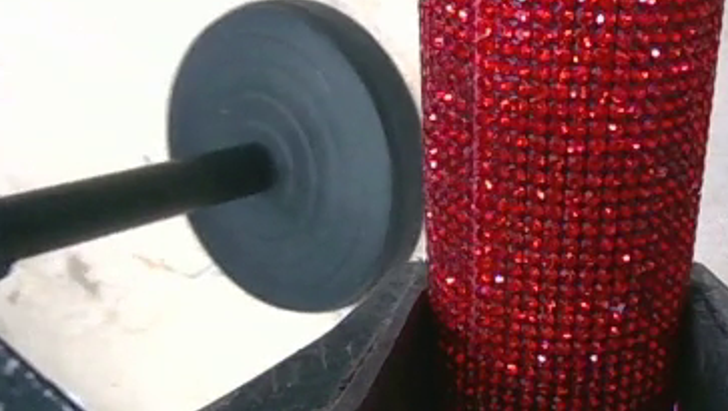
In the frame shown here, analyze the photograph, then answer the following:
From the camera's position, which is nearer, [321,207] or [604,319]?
[604,319]

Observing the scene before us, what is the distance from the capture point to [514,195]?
0.100 metres

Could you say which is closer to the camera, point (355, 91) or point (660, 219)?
point (660, 219)

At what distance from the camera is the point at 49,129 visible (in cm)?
41.7

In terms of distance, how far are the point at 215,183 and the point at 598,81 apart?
209 millimetres

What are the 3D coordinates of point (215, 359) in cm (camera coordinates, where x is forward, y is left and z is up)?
(38.0, 5.8, -6.3)

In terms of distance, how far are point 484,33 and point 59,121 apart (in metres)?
0.347

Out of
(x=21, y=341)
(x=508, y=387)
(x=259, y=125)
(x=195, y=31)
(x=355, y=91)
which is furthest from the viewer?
(x=21, y=341)

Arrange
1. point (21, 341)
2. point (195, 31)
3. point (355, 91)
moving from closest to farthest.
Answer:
point (355, 91) → point (195, 31) → point (21, 341)

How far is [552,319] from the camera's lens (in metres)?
0.104

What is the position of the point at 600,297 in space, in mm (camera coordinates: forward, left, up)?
(103, -28, -11)

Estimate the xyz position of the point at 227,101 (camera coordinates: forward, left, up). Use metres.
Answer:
(0.315, 0.045, 0.036)

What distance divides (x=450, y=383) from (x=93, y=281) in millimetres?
355

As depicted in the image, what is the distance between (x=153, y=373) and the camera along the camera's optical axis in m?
0.410

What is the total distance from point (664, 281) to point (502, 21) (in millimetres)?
40

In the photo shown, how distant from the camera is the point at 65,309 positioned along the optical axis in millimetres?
443

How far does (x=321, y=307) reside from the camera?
31.5 cm

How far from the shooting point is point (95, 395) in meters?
0.444

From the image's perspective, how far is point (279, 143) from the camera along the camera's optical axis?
0.302 metres

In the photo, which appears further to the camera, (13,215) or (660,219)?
(13,215)

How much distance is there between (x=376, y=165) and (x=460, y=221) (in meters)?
0.175

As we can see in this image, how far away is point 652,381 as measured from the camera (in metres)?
0.087

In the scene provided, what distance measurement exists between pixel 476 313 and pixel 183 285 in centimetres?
28.5
